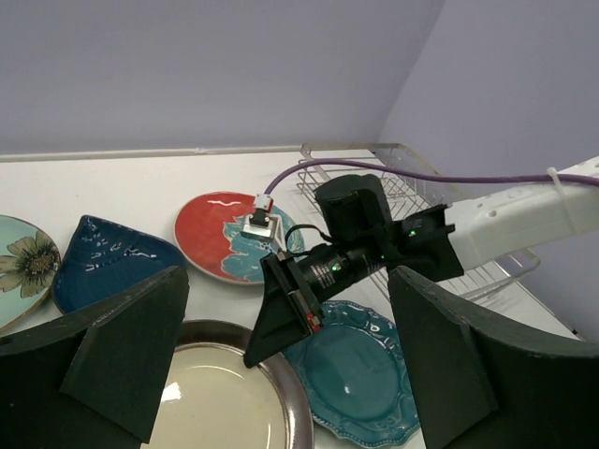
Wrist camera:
forward TCP travel left to the navy plate at column 110, row 256 (centimetres): 19.0
the navy plate at column 110, row 256 offset left or right of the jaws (centimetres): left: 24.2
the teal plate at column 350, row 365 ahead of fingertips along the gripper's pointing direction (centimetres): 8.5
